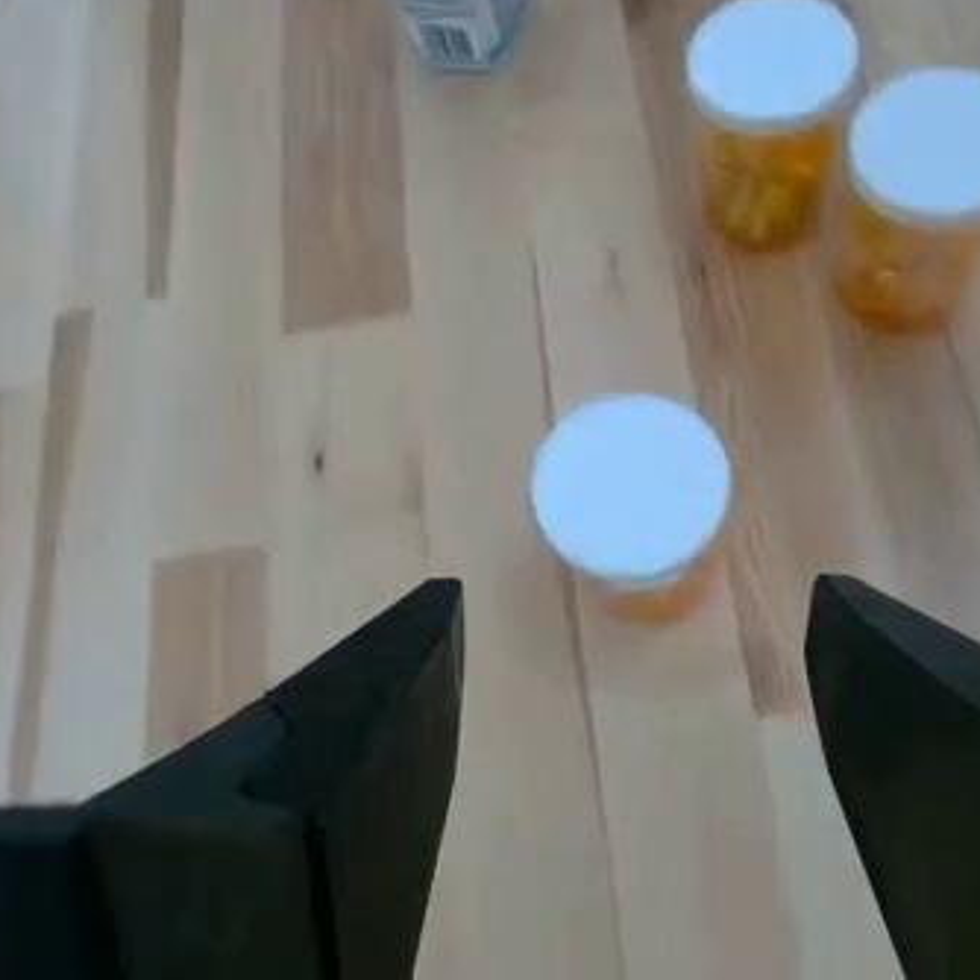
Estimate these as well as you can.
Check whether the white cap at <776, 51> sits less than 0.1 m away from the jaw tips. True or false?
false
